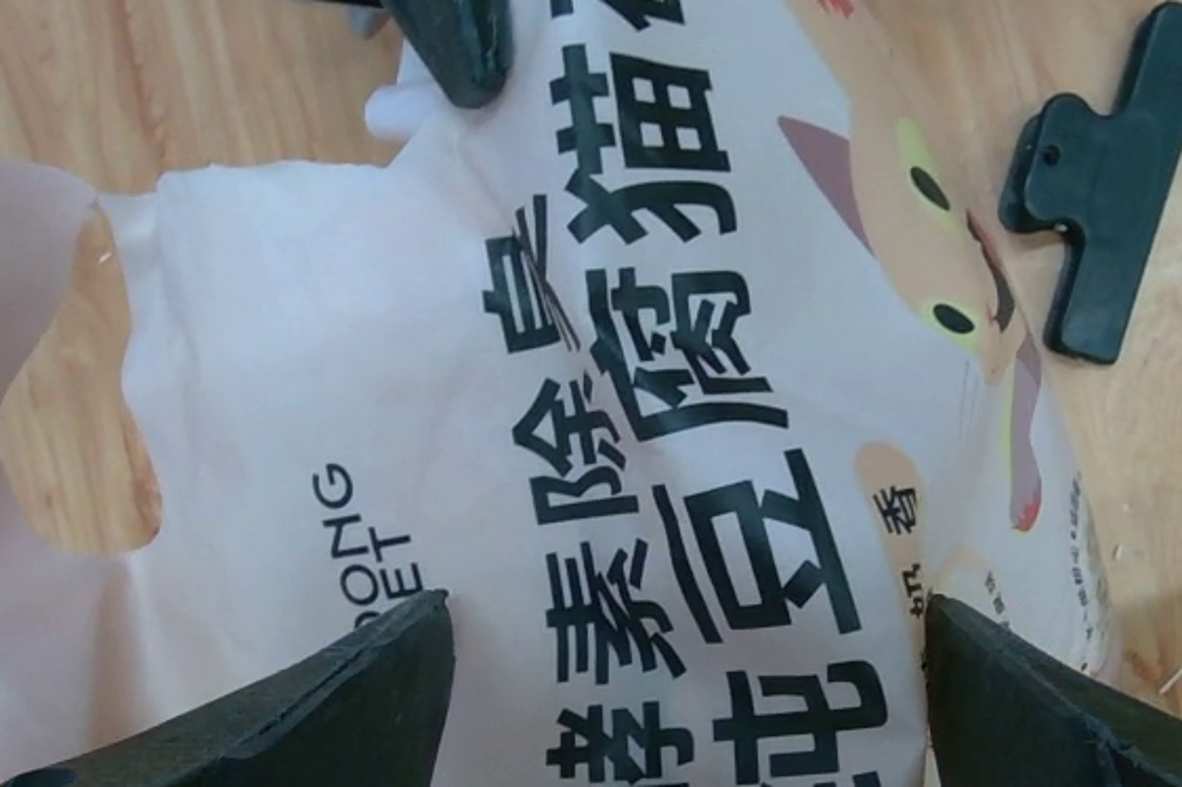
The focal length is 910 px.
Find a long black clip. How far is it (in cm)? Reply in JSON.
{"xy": [1094, 164], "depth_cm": 25.8}
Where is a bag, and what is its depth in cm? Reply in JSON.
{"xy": [595, 370], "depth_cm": 14.0}
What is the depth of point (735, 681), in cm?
13.5
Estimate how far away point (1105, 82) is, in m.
0.27
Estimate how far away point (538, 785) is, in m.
0.14
